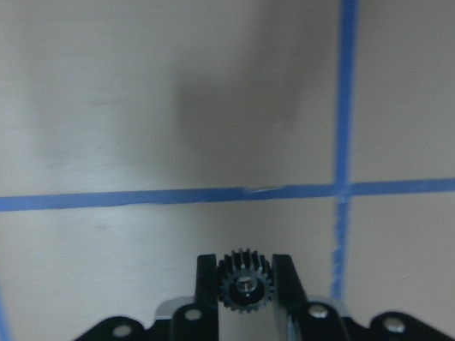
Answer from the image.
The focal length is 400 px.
- Along the viewing direction, how far away is the bearing gear in centimeters?
= 14.4
- How much is the width of the bearing gear in centimeters?
= 1.8
